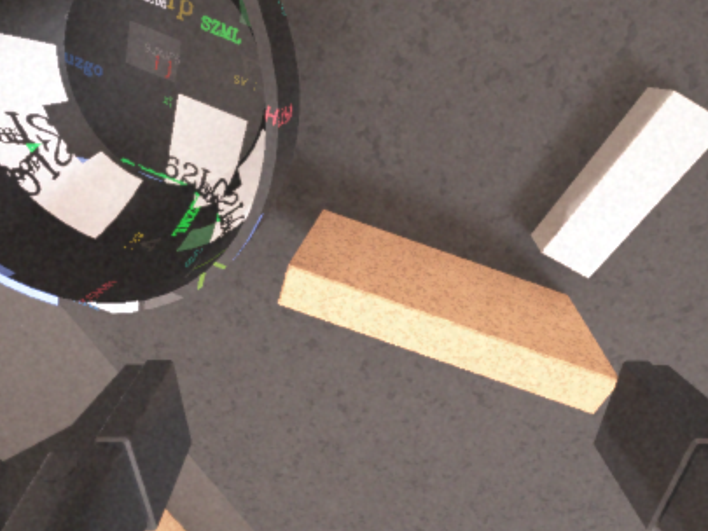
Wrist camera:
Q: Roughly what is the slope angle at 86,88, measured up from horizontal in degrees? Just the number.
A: 0
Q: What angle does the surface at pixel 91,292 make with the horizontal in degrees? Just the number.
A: 89
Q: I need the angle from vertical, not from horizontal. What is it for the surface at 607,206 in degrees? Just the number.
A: 90
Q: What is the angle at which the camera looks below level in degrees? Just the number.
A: 63
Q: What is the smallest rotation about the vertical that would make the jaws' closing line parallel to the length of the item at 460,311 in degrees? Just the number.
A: 17
